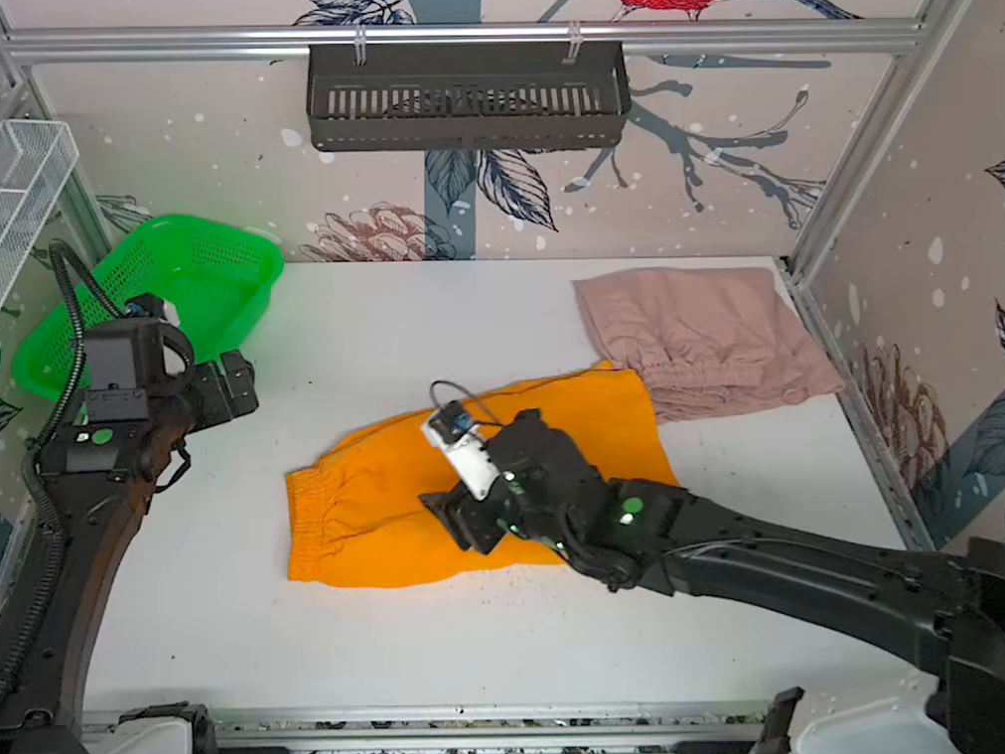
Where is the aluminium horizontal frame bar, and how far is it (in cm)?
(878, 38), 93.9 cm
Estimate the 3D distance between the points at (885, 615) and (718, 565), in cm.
10.4
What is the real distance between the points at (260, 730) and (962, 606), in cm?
68.2
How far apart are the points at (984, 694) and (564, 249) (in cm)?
90.8
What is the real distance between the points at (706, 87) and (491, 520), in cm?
71.3
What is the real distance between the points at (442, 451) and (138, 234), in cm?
73.6
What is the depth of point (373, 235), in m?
1.223
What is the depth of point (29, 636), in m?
0.435
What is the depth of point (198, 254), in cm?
119.4
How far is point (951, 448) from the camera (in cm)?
92.1
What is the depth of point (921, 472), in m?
0.982
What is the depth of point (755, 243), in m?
1.218
